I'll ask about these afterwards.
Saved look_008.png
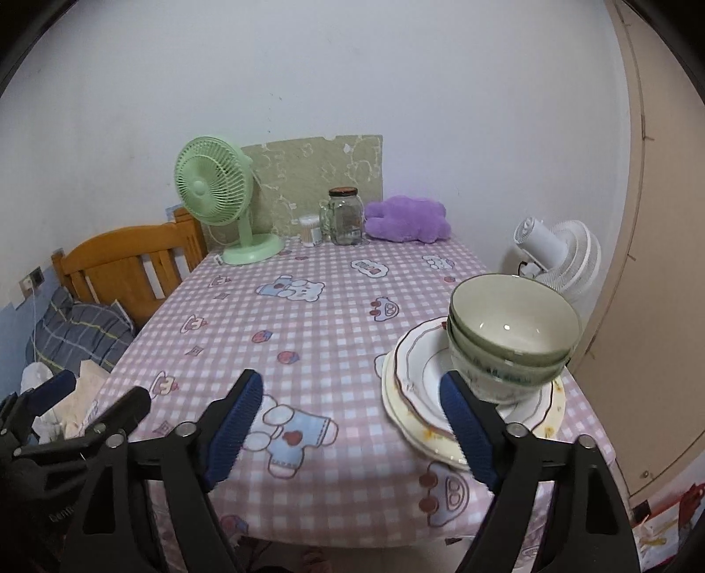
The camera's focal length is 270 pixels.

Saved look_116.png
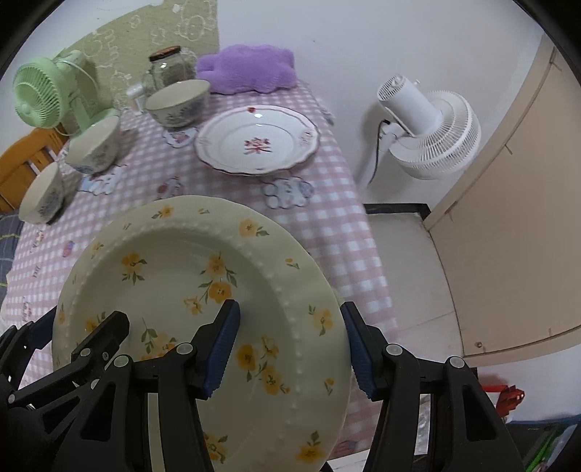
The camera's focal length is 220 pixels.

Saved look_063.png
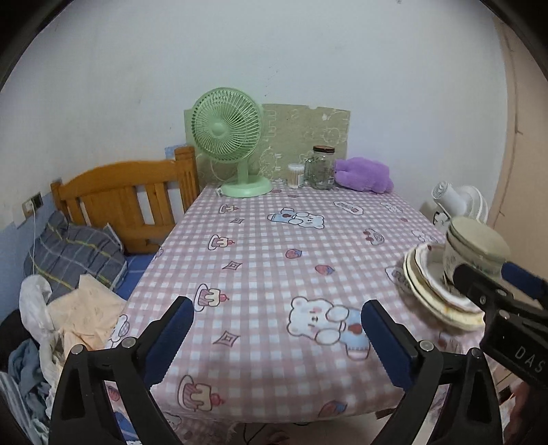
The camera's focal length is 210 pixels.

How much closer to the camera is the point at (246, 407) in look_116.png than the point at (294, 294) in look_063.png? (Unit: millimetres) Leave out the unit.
205
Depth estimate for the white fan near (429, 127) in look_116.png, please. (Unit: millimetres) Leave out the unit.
403
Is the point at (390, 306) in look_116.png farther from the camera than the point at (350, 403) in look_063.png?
Yes.
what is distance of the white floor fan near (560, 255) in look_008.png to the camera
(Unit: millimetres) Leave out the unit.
582
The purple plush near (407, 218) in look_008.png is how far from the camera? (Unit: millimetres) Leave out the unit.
652
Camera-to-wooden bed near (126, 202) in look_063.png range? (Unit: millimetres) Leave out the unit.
749
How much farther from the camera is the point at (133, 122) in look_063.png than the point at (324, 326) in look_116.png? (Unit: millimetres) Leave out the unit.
489
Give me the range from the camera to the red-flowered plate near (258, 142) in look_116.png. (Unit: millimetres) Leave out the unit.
310
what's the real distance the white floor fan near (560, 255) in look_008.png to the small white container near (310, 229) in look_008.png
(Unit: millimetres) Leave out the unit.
688
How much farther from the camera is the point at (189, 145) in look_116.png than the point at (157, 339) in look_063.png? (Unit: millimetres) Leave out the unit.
242
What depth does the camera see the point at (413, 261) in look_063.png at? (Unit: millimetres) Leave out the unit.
291
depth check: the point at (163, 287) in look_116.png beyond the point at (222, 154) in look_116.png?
No.
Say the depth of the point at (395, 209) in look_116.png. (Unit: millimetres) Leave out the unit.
1149
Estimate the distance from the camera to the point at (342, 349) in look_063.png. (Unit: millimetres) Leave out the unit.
221
